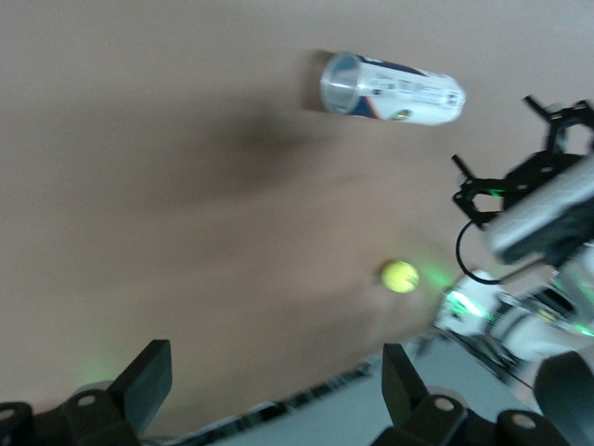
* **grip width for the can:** 0.069m.
